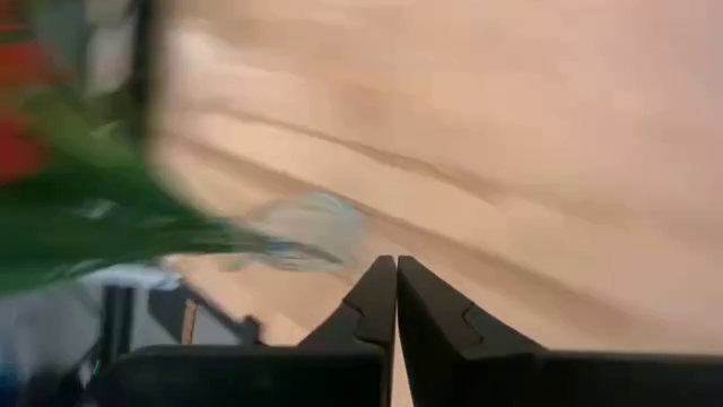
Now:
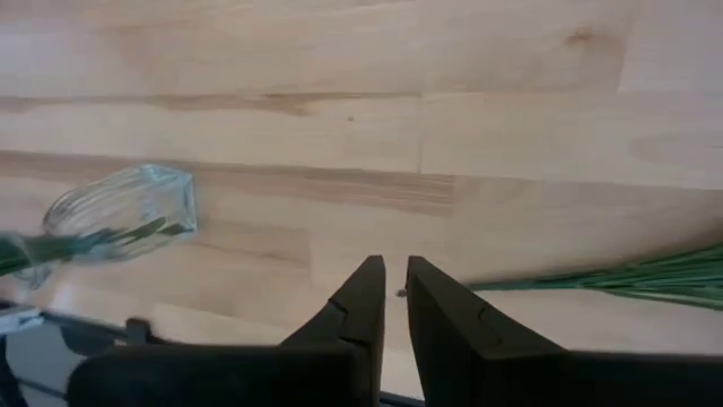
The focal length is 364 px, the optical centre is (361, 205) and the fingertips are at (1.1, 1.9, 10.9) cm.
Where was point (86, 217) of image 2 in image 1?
[275, 222]
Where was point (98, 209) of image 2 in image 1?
[286, 220]
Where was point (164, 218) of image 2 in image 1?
[327, 245]
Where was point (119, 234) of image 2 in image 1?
[298, 248]
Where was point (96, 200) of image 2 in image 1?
[289, 212]
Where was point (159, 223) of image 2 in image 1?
[324, 248]
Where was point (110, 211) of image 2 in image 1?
[293, 225]
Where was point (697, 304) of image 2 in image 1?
out of view
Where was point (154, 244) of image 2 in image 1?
[311, 266]
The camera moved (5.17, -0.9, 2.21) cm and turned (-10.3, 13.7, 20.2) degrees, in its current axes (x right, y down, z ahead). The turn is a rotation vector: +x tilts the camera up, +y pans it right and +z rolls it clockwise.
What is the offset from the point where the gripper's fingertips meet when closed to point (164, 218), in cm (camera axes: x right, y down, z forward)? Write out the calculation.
Match in image 1: (327, 245)
Lens distortion: small
Without the rotation = (327, 245) rotated by (10.3, -13.7, -20.2) degrees = (243, 206)
Parallax in x = 243 - 164 = 79 px
Pixels from centre = 243 - 361 = -118 px
Depth = (focal length * move right - pixels from centre * move ahead) / parallax = (364 * 5.17 - (-118) * 2.21) / 79 = (1881.88 - (-260.78)) / 79 = 2142.66 / 79 = 27.1 cm
Right of the camera = (x - centre x) * depth / focal length = (164 - 361) * 27.1 / 364 = -14.7 cm
Down from the camera = (y - centre y) * depth / focal length = (218 - 205) * 27.1 / 364 = 1.0 cm
Offset = (right, down, depth) - fingertips = (-14.7, 1.0, 27.1) - (1.1, 1.9, 10.9) = (-15.8, -0.9, 16.2) cm
Between the fingers? no
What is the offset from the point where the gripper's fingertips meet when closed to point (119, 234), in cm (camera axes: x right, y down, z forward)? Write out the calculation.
Match in image 1: (298, 248)
Lens distortion: small
Without the rotation = (298, 248) rotated by (10.3, -13.7, -20.2) degrees = (214, 220)
Parallax in x = 214 - 119 = 95 px
Pixels from centre = 214 - 361 = -147 px
Depth = (focal length * move right - pixels from centre * move ahead) / parallax = (364 * 5.17 - (-147) * 2.21) / 95 = (1881.88 - (-324.87)) / 95 = 2206.75 / 95 = 23.2 cm
Right of the camera: about -15.6 cm
Down from the camera: about 1.9 cm
Offset = (right, down, depth) - fingertips = (-15.6, 1.9, 23.2) - (1.1, 1.9, 10.9) = (-16.7, 0.0, 12.3) cm
Between the fingers? no
